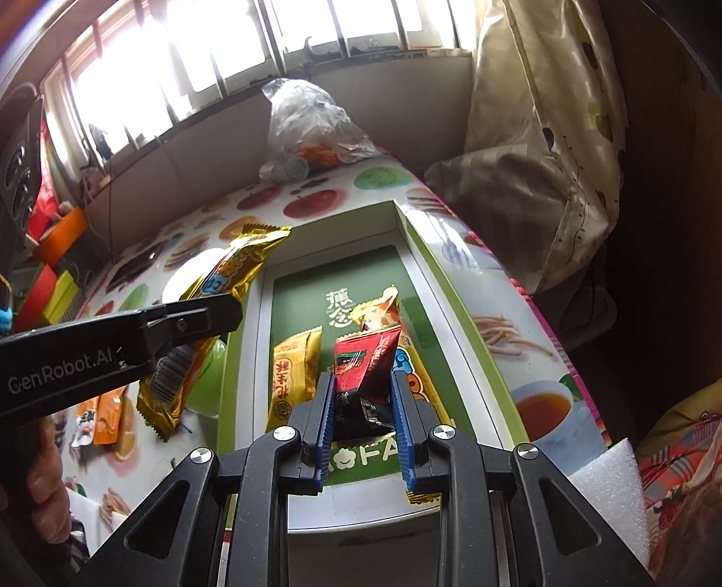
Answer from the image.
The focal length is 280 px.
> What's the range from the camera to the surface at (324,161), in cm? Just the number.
45.9
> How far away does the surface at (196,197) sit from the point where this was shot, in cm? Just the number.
56.1
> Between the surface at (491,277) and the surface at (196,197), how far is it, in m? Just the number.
0.670
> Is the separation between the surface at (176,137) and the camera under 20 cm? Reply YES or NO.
NO.
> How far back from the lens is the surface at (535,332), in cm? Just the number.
16.1
